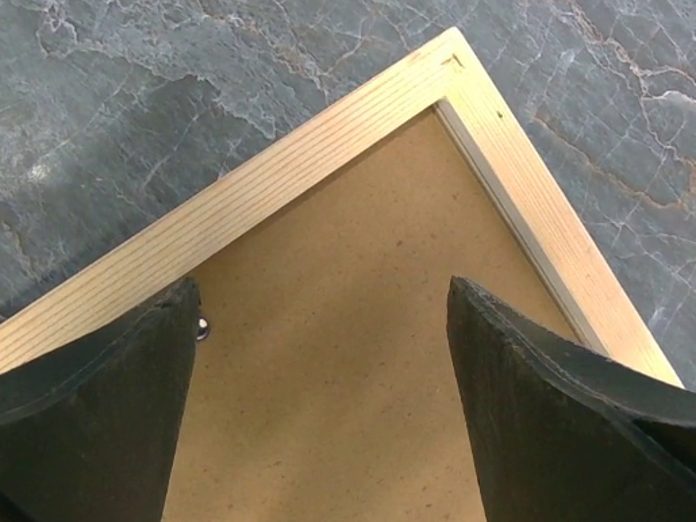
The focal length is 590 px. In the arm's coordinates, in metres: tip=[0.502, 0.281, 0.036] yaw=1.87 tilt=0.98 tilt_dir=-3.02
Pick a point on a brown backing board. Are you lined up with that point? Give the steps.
Brown backing board: pixel (326, 456)
Spot straight below the gripper: (302, 286)
Error right in the image ~ 0.007 m
Error up in the image ~ -0.050 m
Image right, in the arm's axes = (cos(yaw), sin(yaw)) = (cos(1.87), sin(1.87)) = (-0.295, 0.956)
Image up, in the arm's axes = (-sin(yaw), cos(yaw)) = (-0.956, -0.295)
Move = error right * image right + error up * image up = 0.007 * (-0.295, 0.956) + (-0.050) * (-0.956, -0.295) = (0.046, 0.021) m
Target = tip + move = (0.502, 0.281) + (0.046, 0.021) = (0.548, 0.302) m
Distance to move = sqrt(0.046**2 + 0.021**2) = 0.051 m
Lined up (within 0.02 m)? 0.051 >= 0.02, so no
